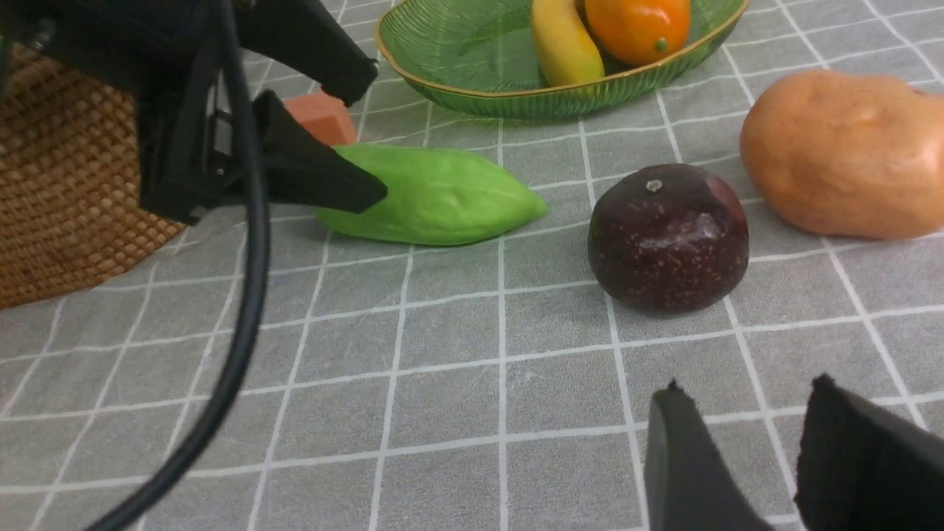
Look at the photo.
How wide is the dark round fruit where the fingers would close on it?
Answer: 62 mm
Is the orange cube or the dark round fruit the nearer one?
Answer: The dark round fruit
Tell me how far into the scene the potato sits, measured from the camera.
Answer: 262 mm
